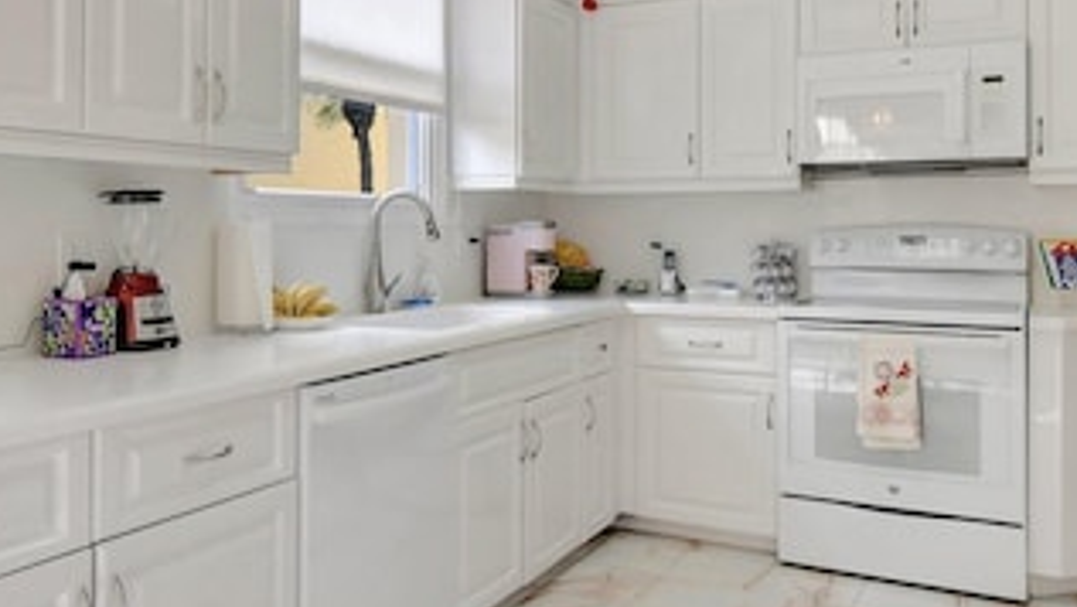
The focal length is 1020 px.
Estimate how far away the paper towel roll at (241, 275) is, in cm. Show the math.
Edge pixels: (244, 220), (245, 331)
Physical size ≈ 30.4 cm
Apparent size = √((245 − 244)² + (331 − 220)²) = 111 px
Depth = focal length × physical size ÷ apparent size = 1020 × 30.4 ÷ 111 = 279.4 cm
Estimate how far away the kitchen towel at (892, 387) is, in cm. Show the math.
Edge pixels: (888, 336), (888, 451)
Physical size ≈ 38.4 cm
Apparent size = 451 − 336 = 115 px
Depth = focal length × physical size ÷ apparent size = 1020 × 38.4 ÷ 115 = 340.6 cm
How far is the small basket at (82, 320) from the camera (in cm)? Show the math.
Edge pixels: (38, 325), (117, 325)
Physical size ≈ 18.0 cm
Apparent size = 117 − 38 = 79 px
Depth = focal length × physical size ÷ apparent size = 1020 × 18.0 ÷ 79 = 232.4 cm
